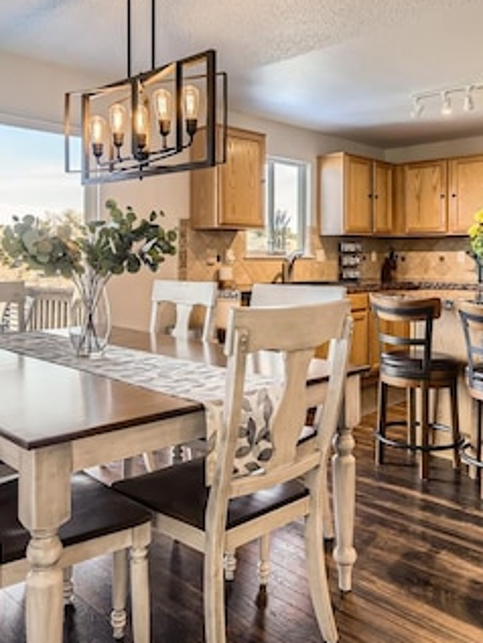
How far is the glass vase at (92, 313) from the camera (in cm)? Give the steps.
Opposite edges: (93, 270), (87, 358)
Real size ≈ 34.7 cm
Size in pixels = √((93 - 87)² + (358 - 270)²) = 88 px
Focal length ≈ 620 px
Distance = focal length · real size / size in pixels = 620 · 34.7 / 88 = 244.5 cm
